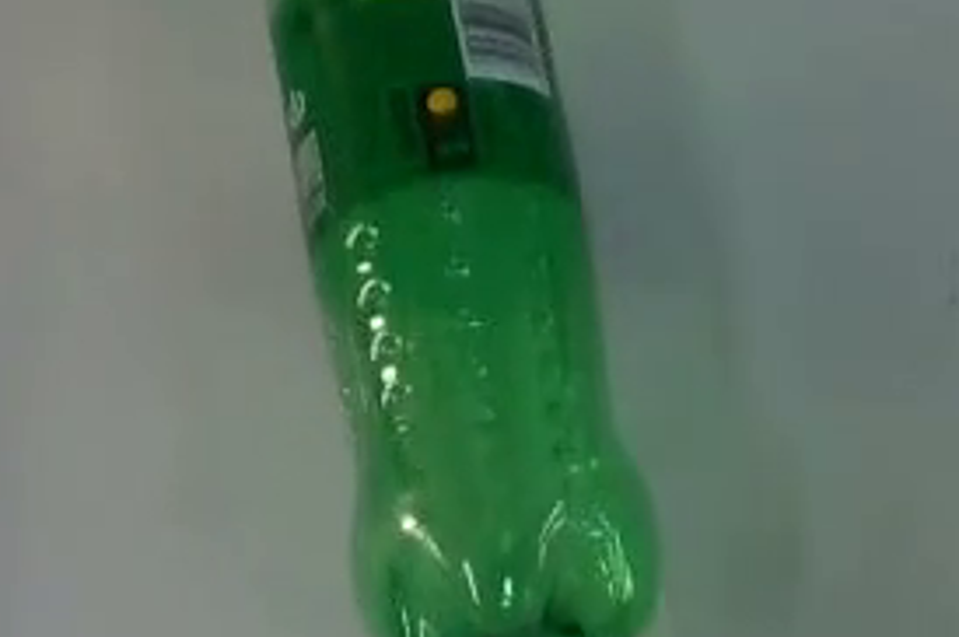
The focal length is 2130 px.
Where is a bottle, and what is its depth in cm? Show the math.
Location: (502, 533)
Opposite edges: (307, 225), (570, 167)
Apparent span = √((570 − 307)² + (225 − 167)²) = 269 px
Actual span ≈ 5.7 cm
Depth = focal length × actual span / apparent span = 2130 × 5.7 / 269 = 45.1 cm
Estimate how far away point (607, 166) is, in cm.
51.0
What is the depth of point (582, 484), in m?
0.43
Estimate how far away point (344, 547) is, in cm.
46.8
